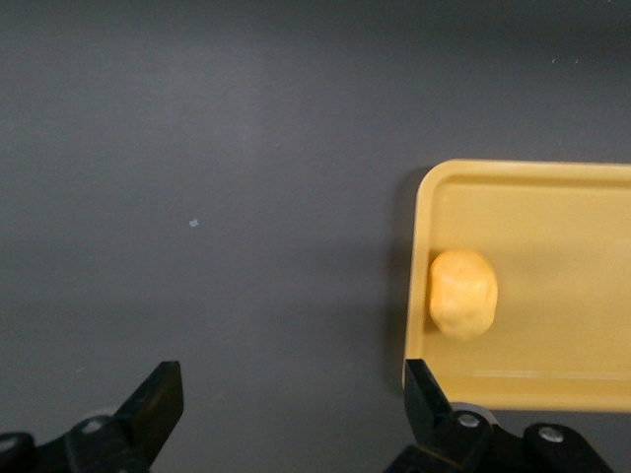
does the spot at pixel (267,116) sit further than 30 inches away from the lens nope
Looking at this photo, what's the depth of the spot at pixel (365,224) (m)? Close to 0.409 metres.
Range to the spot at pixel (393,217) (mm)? 407 millimetres or so.
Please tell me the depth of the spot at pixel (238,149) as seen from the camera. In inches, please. 15.5 inches, roughly.
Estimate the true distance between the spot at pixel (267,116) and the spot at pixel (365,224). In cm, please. Roughly 15.0 centimetres in a straight line.
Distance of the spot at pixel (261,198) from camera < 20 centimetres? nope
